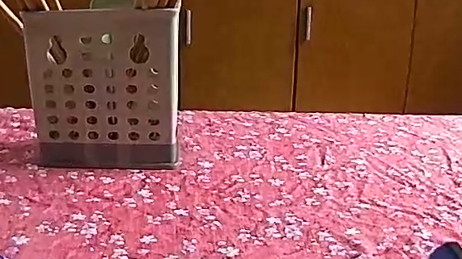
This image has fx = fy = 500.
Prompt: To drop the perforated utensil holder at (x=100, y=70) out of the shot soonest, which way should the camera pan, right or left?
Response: right

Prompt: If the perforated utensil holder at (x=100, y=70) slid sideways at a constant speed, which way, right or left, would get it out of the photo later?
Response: right

